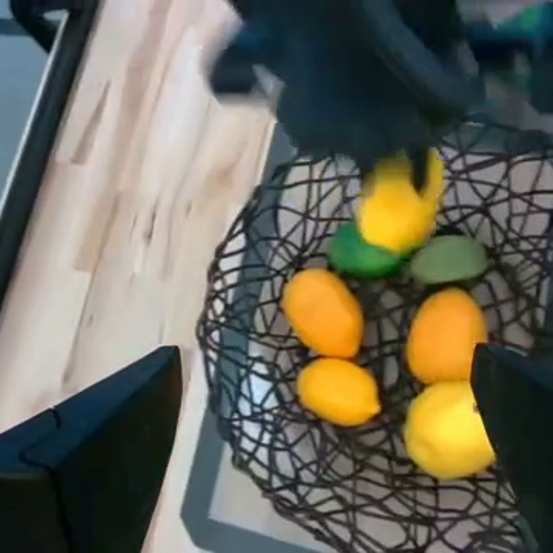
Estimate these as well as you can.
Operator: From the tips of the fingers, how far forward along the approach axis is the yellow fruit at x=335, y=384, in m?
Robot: 0.239 metres
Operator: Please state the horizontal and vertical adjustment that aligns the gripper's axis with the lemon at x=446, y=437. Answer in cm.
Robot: right: 10.2 centimetres, down: 16.0 centimetres
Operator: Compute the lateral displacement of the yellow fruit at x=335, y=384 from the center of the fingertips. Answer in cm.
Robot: right: 3.1 centimetres
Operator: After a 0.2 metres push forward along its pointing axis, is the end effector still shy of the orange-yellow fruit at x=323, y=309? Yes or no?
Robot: yes
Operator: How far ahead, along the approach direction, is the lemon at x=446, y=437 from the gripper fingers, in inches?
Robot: 7.4 inches
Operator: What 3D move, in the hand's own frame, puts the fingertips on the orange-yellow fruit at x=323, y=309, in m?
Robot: right: 0.022 metres, down: 0.100 metres, forward: 0.268 metres
